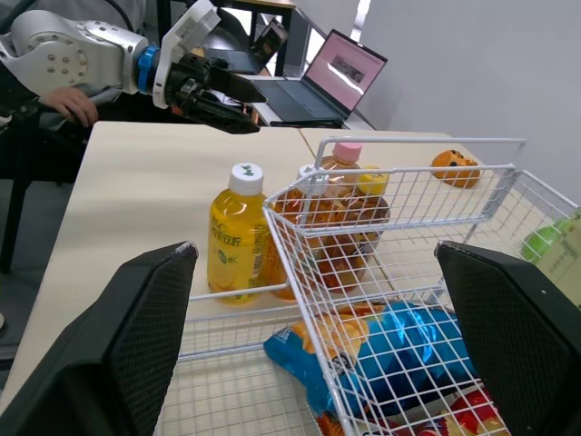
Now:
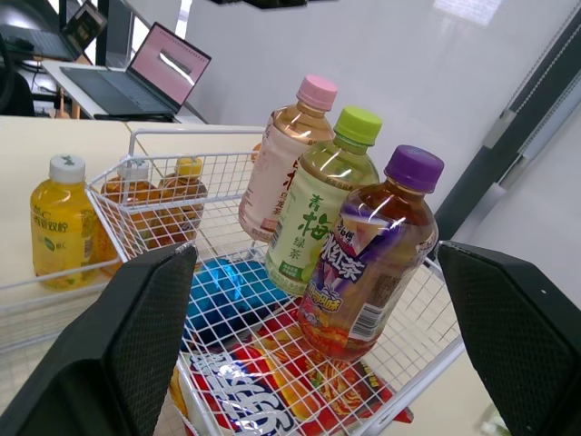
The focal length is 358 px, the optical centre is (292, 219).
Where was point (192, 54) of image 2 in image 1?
[367, 58]
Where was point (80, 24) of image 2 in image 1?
[265, 41]
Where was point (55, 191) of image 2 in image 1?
[233, 202]
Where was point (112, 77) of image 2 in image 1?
[288, 86]
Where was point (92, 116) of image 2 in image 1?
[268, 123]
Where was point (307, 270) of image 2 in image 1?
hidden
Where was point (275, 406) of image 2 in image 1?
out of view
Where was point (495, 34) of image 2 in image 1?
out of view
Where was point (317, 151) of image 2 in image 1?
out of view
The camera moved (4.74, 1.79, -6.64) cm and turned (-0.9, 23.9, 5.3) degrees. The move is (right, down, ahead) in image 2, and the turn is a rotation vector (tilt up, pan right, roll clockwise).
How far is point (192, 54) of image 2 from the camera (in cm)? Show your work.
Match in image 1: (367, 58)
Lens distortion: small
With the camera's turn undone = (367, 58) rotated by (0.9, -23.9, -5.3) degrees = (200, 50)
Parallax in x = 200 - 192 = 8 px, too small to triangulate
Depth ≈ 115.2 cm
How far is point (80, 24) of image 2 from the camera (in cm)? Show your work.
Match in image 1: (265, 41)
Lens distortion: small
With the camera's turn undone = (265, 41) rotated by (0.9, -23.9, -5.3) degrees = (78, 19)
Parallax in y = 19 - 24 = -5 px, too small to triangulate
Depth ≈ 147.1 cm
